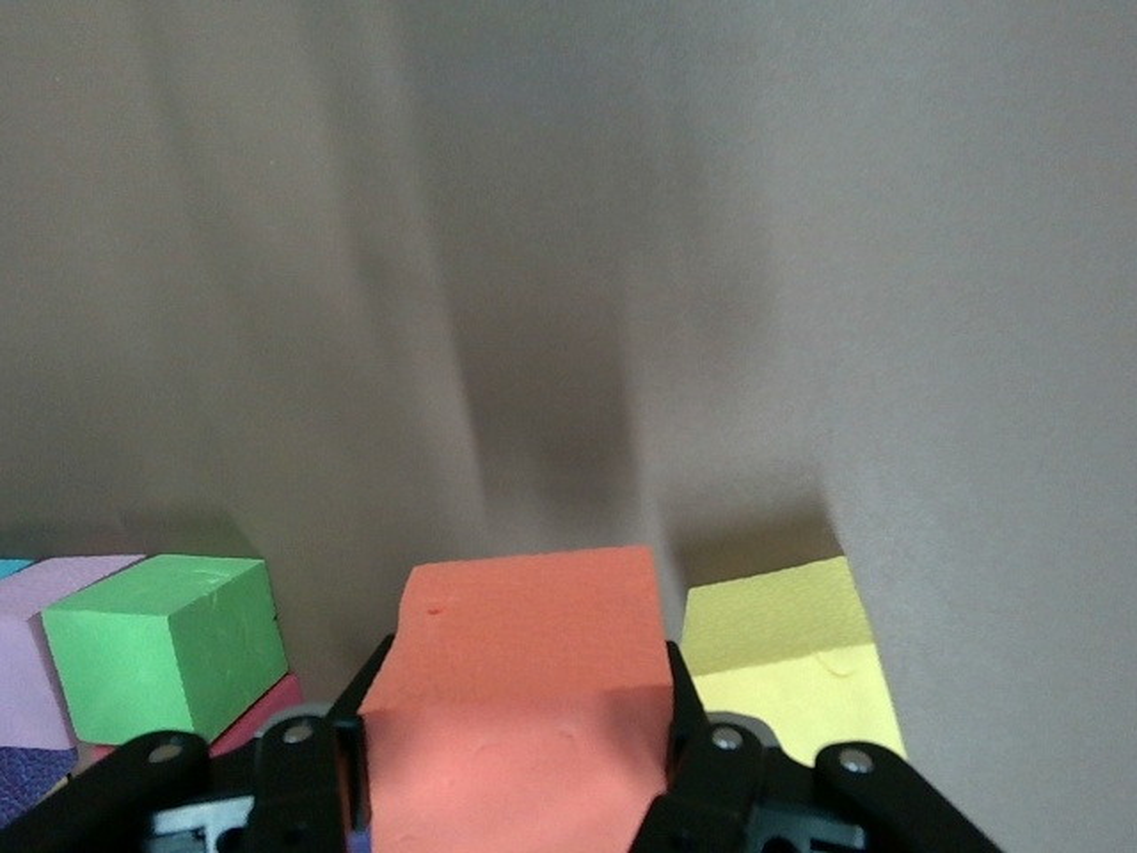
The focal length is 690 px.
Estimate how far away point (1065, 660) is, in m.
0.24
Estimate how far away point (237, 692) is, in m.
0.29
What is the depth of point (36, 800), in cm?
34.6
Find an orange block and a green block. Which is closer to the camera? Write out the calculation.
Orange block: at (516, 711), depth ~ 12.2 cm
Green block: at (167, 644), depth ~ 25.9 cm
Comparison: 12.2 < 25.9
Closer: orange block
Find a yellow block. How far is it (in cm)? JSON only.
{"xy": [779, 649], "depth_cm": 20.8}
